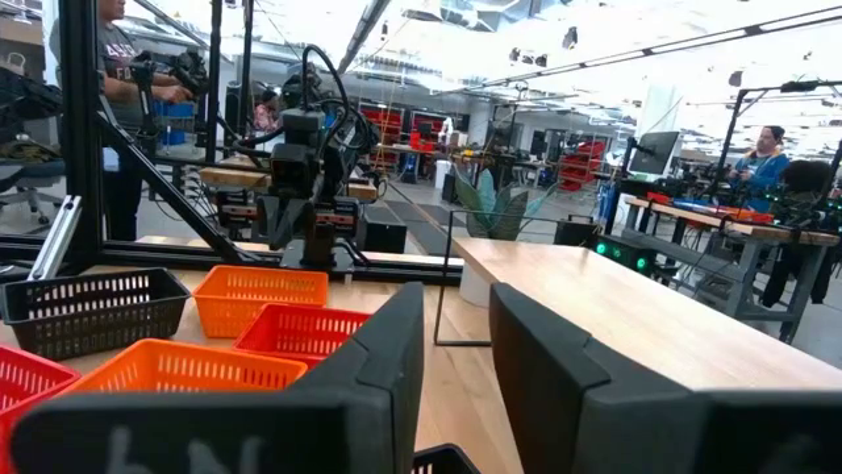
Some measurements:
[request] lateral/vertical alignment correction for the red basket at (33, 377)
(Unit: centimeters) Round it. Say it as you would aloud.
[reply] Thirty-two centimetres to the left / sixteen centimetres down.
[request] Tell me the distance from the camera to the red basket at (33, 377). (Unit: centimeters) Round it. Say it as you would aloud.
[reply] Thirty-three centimetres.
